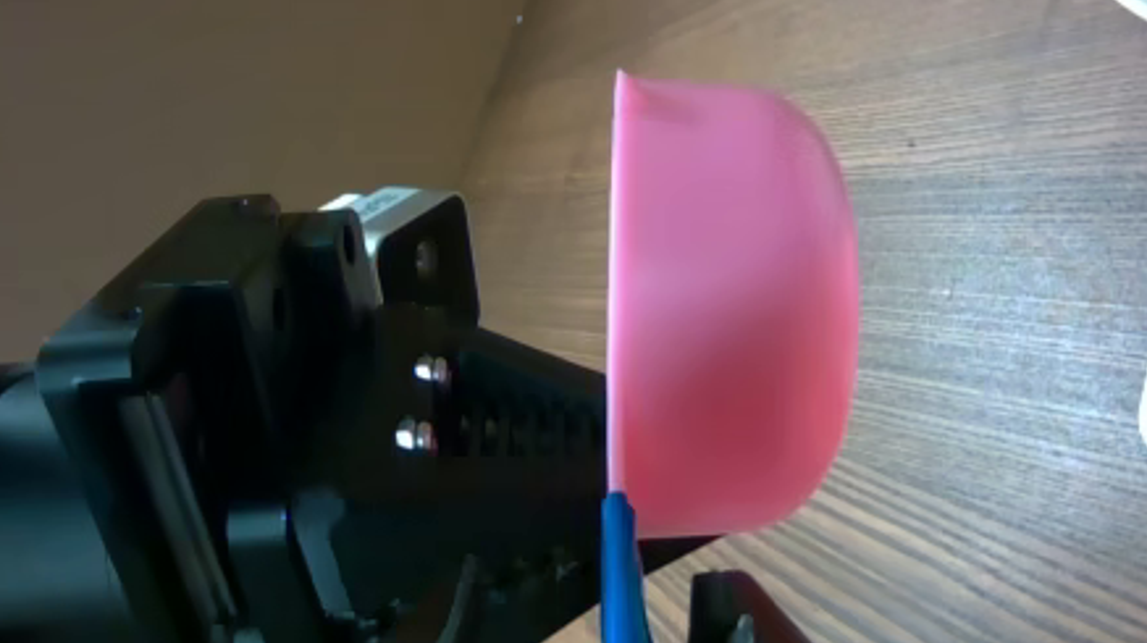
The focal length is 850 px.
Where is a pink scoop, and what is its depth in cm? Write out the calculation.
Position in the image: (730, 290)
Opposite edges: (728, 530), (739, 87)
Span in pixels = sqrt((739 - 728)^2 + (530 - 87)^2) = 443 px
Real span ≈ 6.5 cm
Depth = focal length * real span / span in pixels = 850 * 6.5 / 443 = 12.5 cm
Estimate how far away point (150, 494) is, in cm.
11.5
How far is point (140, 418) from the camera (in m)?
0.111
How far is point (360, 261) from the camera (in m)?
0.165
